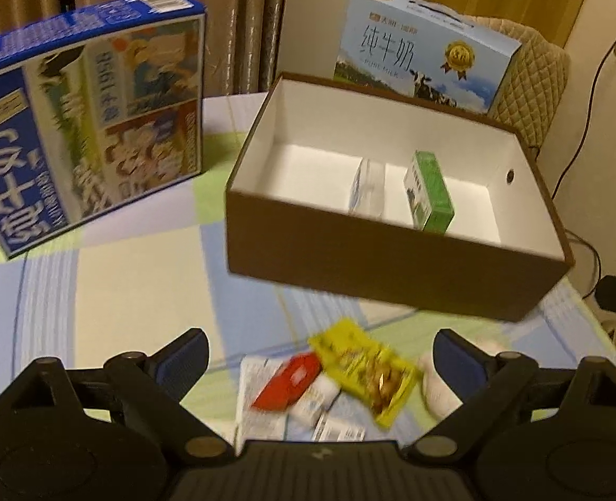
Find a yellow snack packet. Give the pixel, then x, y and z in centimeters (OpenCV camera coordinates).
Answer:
[366,371], at (5.2, 10.9, 34.1)

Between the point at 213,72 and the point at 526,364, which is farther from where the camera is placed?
the point at 213,72

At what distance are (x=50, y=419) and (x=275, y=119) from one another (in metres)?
0.512

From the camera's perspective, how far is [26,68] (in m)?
0.246

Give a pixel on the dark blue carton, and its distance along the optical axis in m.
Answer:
(73,120), 0.318 m

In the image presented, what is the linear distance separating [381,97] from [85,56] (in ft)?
1.183

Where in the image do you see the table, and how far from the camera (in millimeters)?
(121, 284), 379 millimeters

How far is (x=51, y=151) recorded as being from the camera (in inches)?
12.70

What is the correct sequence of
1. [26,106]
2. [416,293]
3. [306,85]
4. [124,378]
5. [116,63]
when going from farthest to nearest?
[306,85] → [416,293] → [116,63] → [26,106] → [124,378]

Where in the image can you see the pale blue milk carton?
(424, 49)

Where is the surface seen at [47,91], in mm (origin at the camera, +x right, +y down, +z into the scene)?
(-237, -141, 276)

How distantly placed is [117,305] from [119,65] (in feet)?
0.773

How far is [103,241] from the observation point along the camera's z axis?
0.407 m

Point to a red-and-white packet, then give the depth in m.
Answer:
(287, 381), 0.306 m

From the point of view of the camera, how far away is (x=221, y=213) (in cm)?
46.2

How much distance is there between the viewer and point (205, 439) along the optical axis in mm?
64

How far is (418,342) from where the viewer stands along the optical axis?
0.388 metres

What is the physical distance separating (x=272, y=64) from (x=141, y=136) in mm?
1209

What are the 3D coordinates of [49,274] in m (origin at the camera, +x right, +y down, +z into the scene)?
(-0.286, 0.028, 0.367)

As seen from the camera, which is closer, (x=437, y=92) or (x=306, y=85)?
(x=306, y=85)

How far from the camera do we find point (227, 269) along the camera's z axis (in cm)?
40.4

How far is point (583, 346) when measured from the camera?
398 mm
